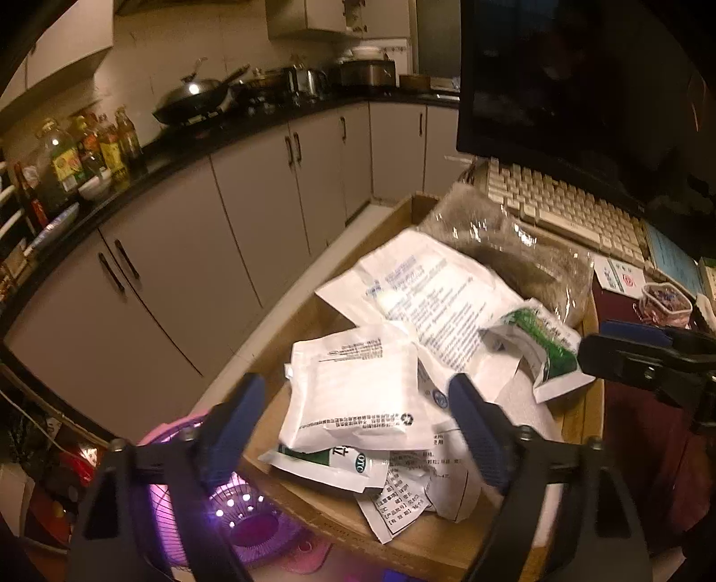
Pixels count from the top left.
1. Quick one: depth of the surface at (234, 238)?
85.7 centimetres
2. In this image, is the surface at (300, 156) over 60 centimetres away from the camera? (Y/N)
Y
3. How far from the camera would you say the surface at (419, 391) is?
15.2 centimetres
4. How much is the distance from the surface at (234, 238) to the surface at (300, 156)?
45.0 centimetres
5. Which is further into the scene, the surface at (483, 413) or the surface at (188, 352)?
the surface at (188, 352)
6. Determine whether the surface at (257, 245) or the surface at (146, 387) is closer to the camera.
the surface at (146, 387)
